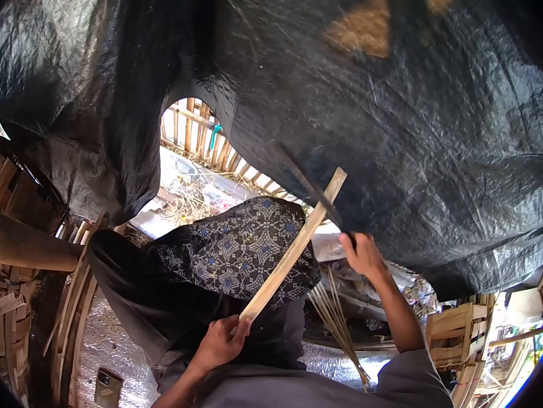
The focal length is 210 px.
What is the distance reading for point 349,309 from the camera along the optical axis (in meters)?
1.205

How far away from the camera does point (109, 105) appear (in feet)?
0.887

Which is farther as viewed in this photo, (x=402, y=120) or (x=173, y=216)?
(x=173, y=216)

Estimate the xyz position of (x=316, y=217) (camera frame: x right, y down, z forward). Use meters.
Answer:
(0.087, 0.026, 0.398)

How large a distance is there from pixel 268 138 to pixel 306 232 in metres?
0.369

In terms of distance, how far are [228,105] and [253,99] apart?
12.2cm

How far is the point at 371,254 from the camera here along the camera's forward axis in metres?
0.383

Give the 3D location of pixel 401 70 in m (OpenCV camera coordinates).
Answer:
(0.282, -0.280, 0.312)

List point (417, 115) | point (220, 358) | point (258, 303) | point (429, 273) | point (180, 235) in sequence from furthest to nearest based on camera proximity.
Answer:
point (429, 273) → point (180, 235) → point (417, 115) → point (258, 303) → point (220, 358)

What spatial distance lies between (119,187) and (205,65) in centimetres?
51.2

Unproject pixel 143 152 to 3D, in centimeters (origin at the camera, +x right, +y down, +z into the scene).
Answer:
(-37.9, -14.8, 52.1)

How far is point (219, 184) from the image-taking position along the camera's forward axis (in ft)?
4.048

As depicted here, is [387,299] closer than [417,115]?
Yes

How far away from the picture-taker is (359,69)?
1.163 feet

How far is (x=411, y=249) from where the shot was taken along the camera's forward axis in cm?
74.6

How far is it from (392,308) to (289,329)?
217 mm

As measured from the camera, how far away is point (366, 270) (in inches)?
14.96

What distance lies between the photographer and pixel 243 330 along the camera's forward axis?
0.998 ft

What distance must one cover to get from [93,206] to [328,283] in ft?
4.345

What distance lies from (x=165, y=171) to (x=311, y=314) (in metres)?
1.255

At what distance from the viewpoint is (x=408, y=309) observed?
12.43 inches

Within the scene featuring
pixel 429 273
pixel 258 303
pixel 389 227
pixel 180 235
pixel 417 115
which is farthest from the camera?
pixel 429 273

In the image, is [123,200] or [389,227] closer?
[123,200]
